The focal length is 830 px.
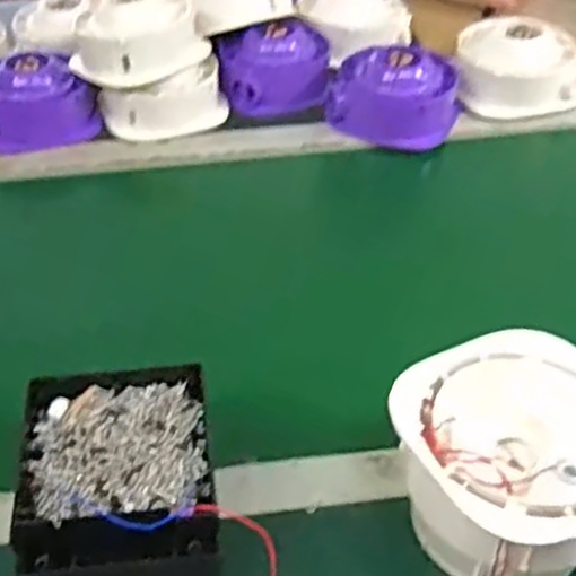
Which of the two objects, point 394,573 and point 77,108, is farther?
point 77,108

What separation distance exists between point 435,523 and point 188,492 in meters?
0.154

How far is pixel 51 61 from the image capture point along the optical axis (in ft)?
2.965

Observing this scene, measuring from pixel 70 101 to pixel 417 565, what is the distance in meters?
0.617

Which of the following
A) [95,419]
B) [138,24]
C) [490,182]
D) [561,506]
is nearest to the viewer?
[561,506]

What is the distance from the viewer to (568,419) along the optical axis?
1.684ft

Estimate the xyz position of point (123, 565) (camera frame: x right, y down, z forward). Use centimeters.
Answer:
(-9.6, 16.1, 47.8)

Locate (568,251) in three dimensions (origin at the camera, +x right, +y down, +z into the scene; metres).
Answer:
(0.354, -0.046, 1.077)

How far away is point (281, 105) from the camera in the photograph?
949 mm

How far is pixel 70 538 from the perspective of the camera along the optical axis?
1.558ft

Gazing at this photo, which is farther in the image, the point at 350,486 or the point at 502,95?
the point at 502,95

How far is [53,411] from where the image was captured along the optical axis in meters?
0.551

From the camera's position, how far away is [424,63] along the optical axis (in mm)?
915

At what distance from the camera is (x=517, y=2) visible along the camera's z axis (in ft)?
3.659

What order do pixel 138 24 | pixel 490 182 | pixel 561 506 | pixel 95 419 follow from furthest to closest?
pixel 490 182
pixel 138 24
pixel 95 419
pixel 561 506

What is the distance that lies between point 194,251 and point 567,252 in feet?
1.544

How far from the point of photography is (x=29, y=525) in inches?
18.85

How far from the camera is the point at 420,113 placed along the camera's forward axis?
88.7 centimetres

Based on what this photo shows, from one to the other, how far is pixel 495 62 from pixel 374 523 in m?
0.570

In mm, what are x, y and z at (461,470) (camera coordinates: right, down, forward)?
(97, 103, 475)

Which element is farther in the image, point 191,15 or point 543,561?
point 191,15

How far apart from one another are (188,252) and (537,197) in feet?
1.544

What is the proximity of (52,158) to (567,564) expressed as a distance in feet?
2.103
